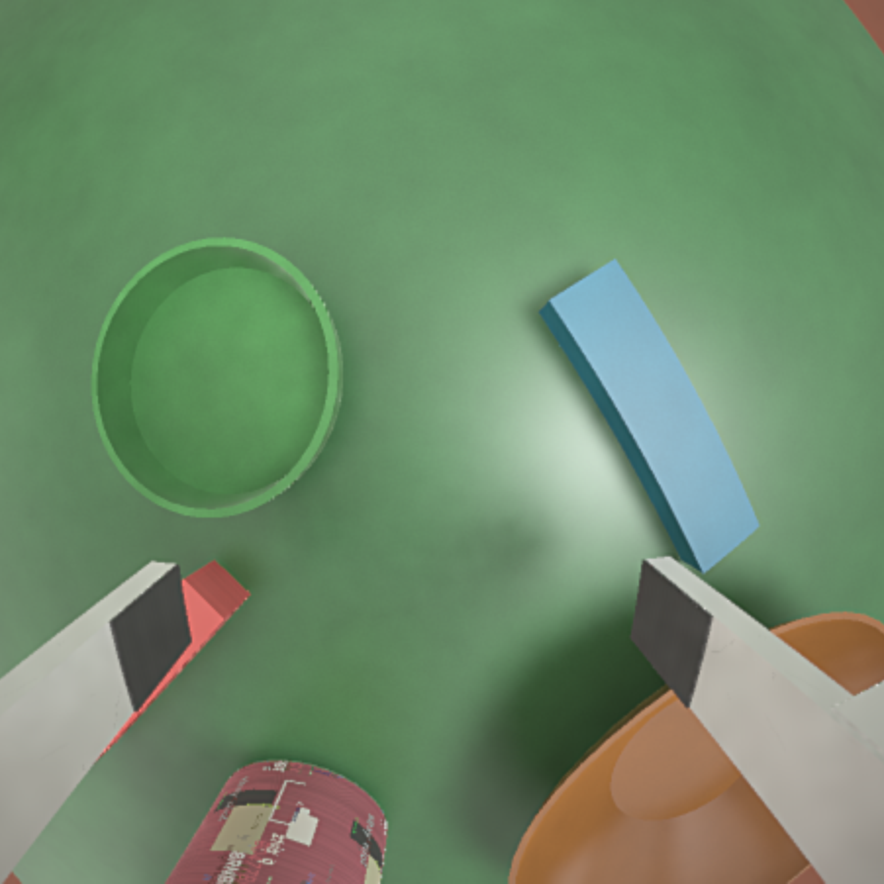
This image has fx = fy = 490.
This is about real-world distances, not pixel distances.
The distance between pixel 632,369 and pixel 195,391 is 0.13 m.
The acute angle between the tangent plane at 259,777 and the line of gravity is 0°.
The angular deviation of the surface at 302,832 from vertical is 0°.
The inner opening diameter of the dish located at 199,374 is 0.08 m.
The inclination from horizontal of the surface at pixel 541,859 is 48°.
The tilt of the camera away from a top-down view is 3°.
